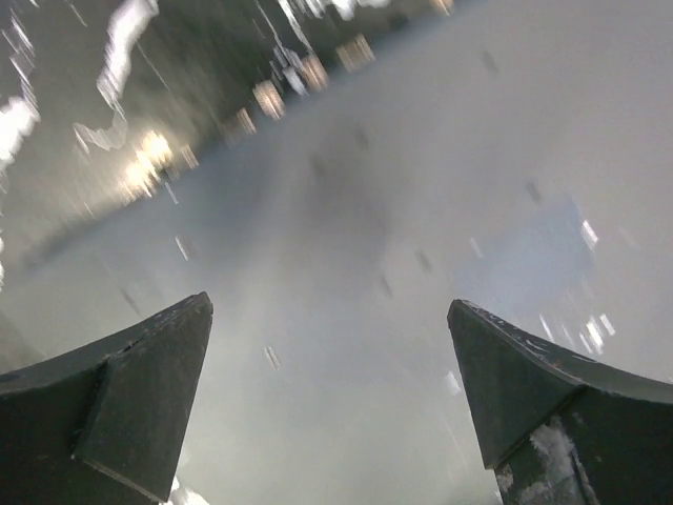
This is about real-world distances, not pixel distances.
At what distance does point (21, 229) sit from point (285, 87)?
0.497 feet

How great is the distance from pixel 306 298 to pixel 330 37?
5.26 inches

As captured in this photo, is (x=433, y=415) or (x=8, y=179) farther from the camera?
(x=433, y=415)

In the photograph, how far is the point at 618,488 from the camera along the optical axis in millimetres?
68

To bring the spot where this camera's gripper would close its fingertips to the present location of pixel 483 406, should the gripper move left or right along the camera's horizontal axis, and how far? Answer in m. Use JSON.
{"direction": "right", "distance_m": 0.045}

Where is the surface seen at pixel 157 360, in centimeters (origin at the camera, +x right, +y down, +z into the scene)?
(-4.5, 2.6, 10.2)

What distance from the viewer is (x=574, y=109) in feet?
0.673

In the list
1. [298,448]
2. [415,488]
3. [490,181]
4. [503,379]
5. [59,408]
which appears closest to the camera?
[59,408]

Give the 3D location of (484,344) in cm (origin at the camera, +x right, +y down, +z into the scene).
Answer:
(4.3, 2.6, 11.9)

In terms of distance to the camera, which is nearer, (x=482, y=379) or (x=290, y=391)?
(x=482, y=379)

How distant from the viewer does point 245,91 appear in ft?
0.681

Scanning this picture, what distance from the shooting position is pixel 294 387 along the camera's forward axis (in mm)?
218

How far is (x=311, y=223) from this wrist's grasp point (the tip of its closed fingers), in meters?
0.058

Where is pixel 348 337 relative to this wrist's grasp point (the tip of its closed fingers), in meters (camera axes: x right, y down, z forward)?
(0.007, 0.023, 0.067)

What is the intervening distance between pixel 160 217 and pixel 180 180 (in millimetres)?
19

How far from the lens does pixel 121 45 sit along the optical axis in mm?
190

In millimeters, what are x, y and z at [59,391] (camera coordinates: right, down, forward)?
(-45, 22, 66)

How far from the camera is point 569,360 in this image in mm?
91

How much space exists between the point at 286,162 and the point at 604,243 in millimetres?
187

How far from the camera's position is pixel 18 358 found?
22.0cm

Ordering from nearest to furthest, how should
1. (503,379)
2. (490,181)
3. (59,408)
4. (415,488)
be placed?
(59,408)
(503,379)
(490,181)
(415,488)

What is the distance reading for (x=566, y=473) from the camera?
78 millimetres

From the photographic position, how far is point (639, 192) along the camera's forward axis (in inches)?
9.00

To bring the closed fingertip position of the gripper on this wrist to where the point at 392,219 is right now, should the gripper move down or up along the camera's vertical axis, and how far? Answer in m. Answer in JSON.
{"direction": "up", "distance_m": 0.038}

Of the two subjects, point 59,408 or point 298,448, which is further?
point 298,448

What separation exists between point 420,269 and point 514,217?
0.058 meters

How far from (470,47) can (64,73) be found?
0.616ft
